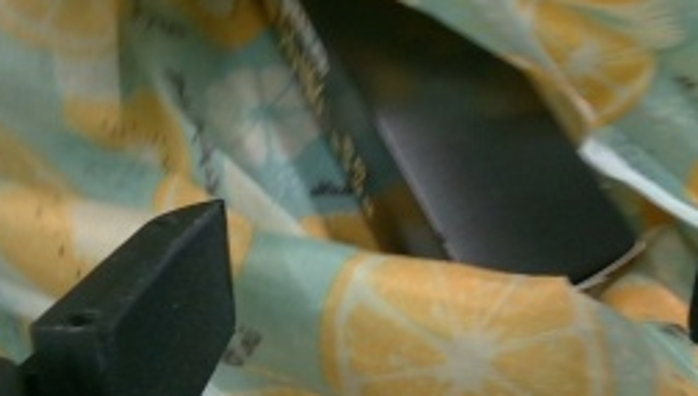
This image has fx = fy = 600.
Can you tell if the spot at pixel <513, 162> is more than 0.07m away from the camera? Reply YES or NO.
YES
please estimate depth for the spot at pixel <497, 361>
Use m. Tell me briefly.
About 0.099m from the camera.
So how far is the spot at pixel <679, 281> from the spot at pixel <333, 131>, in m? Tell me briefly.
Best guess: 0.113m.
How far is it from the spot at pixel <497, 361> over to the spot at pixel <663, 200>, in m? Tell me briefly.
0.091m
